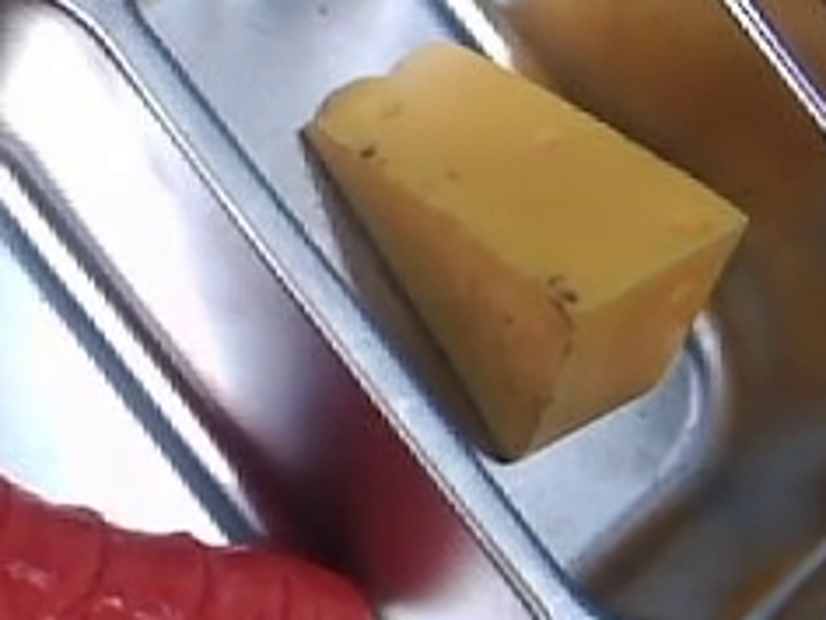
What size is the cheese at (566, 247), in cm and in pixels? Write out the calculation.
Actual span: about 6.8 cm
Endpoints: (443, 47), (650, 384)
Span in pixels = sqrt((650 - 443)^2 + (384 - 47)^2) = 395 px
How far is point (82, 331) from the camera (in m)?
0.27
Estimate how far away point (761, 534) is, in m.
0.28
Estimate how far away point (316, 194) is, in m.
0.29
